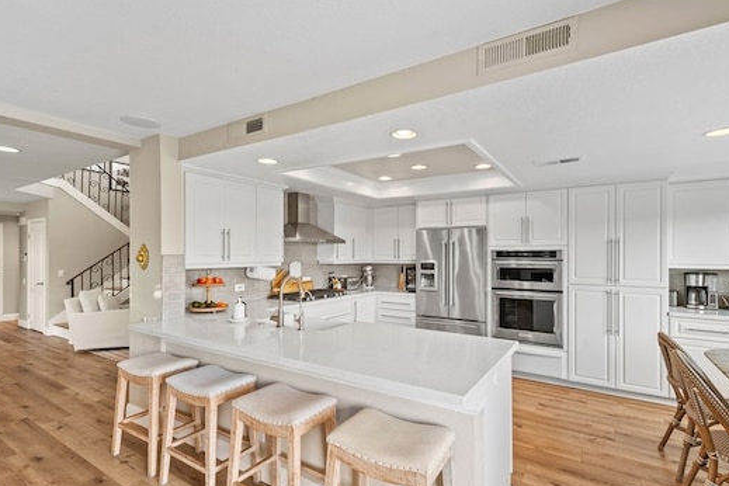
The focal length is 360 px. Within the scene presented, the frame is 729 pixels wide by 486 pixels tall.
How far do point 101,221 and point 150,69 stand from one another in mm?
6585

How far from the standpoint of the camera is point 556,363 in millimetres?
3872

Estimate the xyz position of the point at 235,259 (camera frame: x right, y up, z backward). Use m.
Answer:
(-1.28, -0.17, -3.65)

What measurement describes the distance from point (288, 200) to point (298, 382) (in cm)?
289

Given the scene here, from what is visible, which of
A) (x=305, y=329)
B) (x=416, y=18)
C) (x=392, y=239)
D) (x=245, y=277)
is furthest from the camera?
(x=392, y=239)

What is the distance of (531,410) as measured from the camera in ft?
10.5

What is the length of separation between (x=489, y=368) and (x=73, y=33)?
2.40m

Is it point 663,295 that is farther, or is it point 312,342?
point 663,295

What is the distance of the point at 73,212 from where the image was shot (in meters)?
6.82

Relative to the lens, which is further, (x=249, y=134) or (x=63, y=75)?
(x=249, y=134)

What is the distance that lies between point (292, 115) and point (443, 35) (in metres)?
1.09

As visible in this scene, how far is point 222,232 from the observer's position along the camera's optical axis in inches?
139

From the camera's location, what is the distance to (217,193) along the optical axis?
347 centimetres

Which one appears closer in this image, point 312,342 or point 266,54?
point 266,54

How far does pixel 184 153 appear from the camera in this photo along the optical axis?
10.1ft

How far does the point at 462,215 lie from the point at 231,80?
3225 millimetres

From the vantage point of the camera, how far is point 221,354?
2.52 metres

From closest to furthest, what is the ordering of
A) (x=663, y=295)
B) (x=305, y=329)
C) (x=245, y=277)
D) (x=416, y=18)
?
(x=416, y=18) < (x=305, y=329) < (x=663, y=295) < (x=245, y=277)

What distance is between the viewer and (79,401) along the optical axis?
3.53 meters

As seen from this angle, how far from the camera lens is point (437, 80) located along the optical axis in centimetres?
174

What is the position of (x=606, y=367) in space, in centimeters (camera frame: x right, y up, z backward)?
(249, -128, -361)

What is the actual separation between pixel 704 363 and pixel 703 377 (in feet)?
6.84

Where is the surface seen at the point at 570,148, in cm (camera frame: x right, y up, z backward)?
(144, 65, -248)
